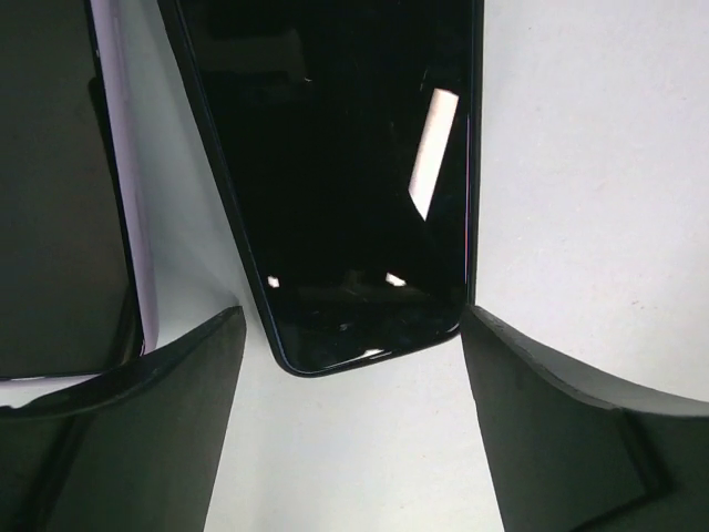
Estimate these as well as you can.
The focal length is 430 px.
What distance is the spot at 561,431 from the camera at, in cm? 8.0 cm, roughly.
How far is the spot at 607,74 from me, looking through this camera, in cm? 13.7 cm.
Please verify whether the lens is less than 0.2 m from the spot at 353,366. yep
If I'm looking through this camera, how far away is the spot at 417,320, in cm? It's roughly 15.6 cm from the lens.
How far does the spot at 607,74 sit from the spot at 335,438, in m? ~0.174 m
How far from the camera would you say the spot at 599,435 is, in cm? It's 6.7 cm away.
